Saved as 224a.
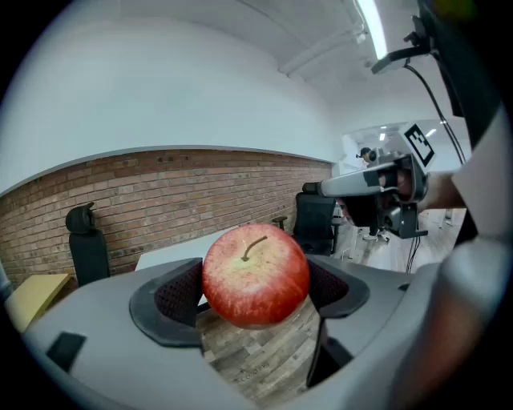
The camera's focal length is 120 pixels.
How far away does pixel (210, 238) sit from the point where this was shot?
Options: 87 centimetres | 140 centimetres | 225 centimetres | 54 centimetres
87 centimetres
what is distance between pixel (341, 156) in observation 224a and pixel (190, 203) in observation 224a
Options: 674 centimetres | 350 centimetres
350 centimetres
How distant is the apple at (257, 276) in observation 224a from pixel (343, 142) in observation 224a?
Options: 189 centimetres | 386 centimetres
386 centimetres
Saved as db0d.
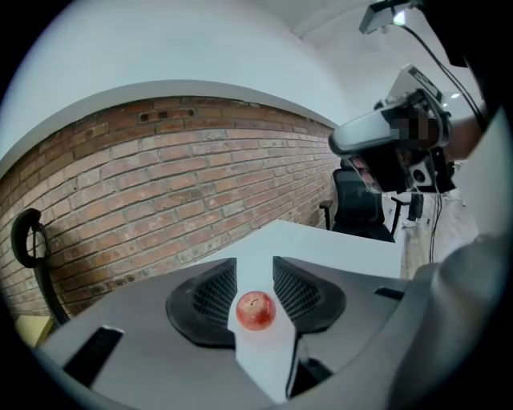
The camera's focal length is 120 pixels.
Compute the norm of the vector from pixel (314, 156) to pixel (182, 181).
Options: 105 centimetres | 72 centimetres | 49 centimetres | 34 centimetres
105 centimetres
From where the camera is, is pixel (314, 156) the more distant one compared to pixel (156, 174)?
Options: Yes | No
Yes
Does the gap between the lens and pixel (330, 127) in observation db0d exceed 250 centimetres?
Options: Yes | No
No
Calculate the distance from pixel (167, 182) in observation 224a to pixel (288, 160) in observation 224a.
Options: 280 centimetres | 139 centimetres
139 centimetres
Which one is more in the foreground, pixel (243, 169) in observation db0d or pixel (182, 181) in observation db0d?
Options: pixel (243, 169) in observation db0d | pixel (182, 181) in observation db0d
pixel (182, 181) in observation db0d
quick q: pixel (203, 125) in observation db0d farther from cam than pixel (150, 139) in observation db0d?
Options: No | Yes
Yes
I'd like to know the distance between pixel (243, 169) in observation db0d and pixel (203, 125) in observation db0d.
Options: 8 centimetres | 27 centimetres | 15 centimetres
27 centimetres
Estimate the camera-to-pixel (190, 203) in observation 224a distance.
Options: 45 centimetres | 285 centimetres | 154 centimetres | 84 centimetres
84 centimetres
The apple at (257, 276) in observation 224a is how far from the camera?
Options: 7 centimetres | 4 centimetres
7 centimetres
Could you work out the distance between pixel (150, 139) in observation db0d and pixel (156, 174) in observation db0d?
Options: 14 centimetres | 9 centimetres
14 centimetres
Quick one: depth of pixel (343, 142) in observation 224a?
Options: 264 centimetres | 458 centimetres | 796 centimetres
264 centimetres
